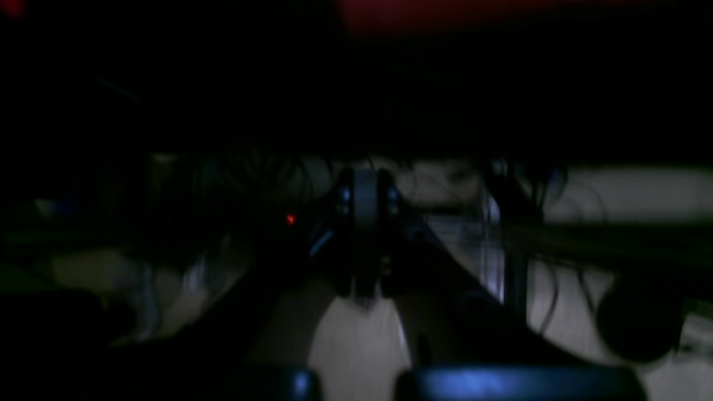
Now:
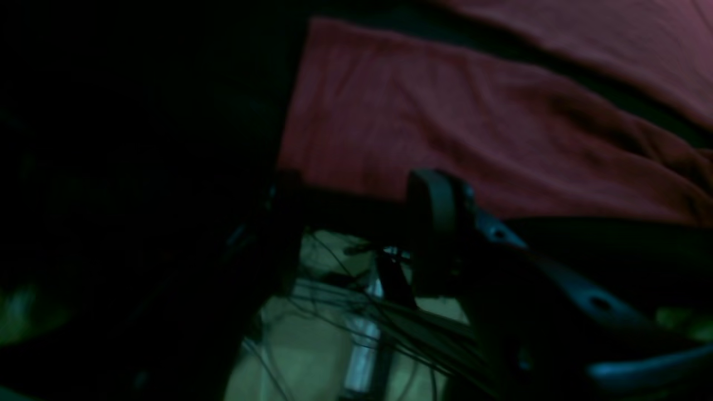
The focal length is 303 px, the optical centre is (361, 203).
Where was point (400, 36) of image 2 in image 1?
out of view
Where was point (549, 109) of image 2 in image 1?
out of view
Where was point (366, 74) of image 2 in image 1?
out of view
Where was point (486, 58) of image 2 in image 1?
out of view
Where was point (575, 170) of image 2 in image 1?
out of view
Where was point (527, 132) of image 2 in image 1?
out of view
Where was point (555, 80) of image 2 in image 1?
out of view
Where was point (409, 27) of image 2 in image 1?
out of view
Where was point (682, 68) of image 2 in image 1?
out of view
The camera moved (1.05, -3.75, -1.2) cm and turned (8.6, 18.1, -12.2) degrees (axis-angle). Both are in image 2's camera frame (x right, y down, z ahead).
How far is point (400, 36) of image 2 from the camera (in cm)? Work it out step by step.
In image 1: out of view, so can't triangulate
Depth by eye ≈ 18.8 cm
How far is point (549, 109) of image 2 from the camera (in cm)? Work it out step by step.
In image 1: out of view, so can't triangulate
Depth by eye ≈ 19.5 cm
